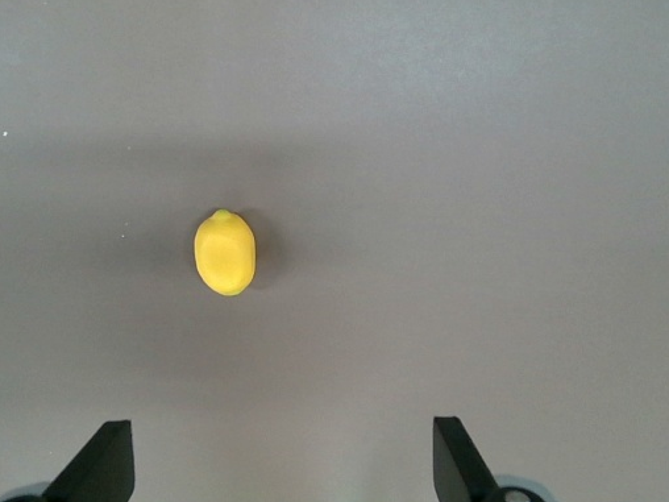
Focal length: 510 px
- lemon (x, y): (225, 251)
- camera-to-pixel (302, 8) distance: 48.5 cm
